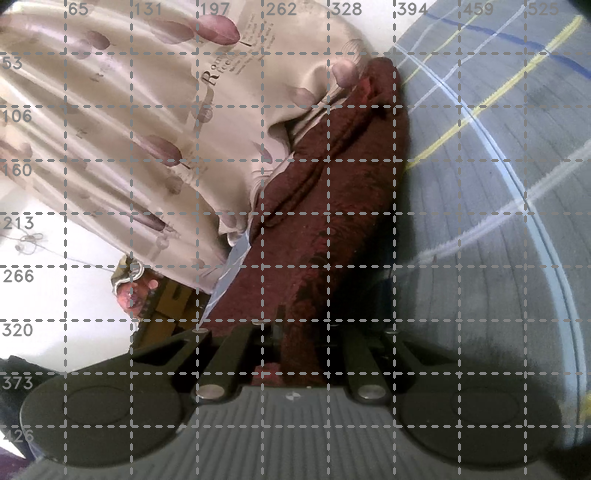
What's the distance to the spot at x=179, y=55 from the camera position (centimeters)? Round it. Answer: Approximately 49 centimeters
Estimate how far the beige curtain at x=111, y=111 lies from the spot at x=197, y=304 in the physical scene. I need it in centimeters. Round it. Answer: Approximately 107 centimeters
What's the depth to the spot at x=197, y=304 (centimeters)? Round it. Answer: Approximately 141 centimeters
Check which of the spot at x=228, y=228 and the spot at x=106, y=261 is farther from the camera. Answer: The spot at x=106, y=261
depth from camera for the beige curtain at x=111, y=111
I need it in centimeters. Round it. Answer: Approximately 62 centimeters
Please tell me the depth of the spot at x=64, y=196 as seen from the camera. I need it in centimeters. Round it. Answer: Approximately 116 centimeters
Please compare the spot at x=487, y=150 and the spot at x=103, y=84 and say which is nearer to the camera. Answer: The spot at x=487, y=150
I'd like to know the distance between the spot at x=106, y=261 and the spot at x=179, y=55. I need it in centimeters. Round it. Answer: Approximately 162 centimeters
